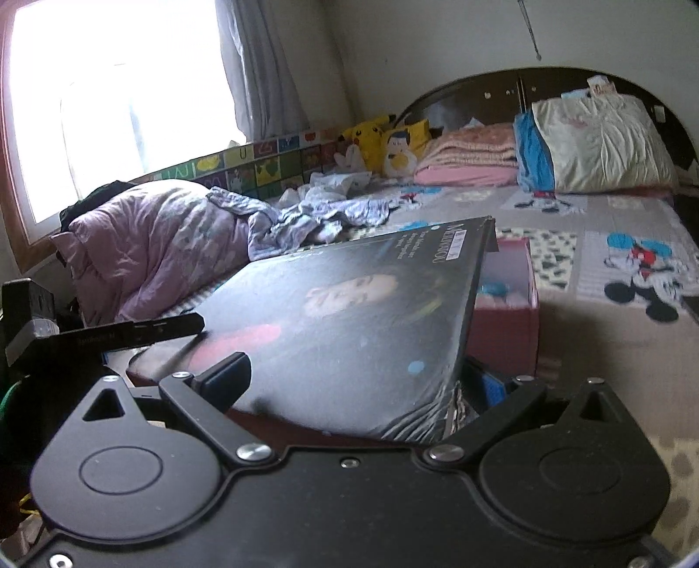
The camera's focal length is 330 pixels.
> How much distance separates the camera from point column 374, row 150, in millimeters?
approx. 1889 millimeters
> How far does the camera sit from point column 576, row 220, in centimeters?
approx. 71.2 centimeters
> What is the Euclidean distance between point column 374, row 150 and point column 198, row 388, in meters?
approx. 1.998 meters
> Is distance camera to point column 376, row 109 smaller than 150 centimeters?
no
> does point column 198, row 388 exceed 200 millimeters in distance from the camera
no
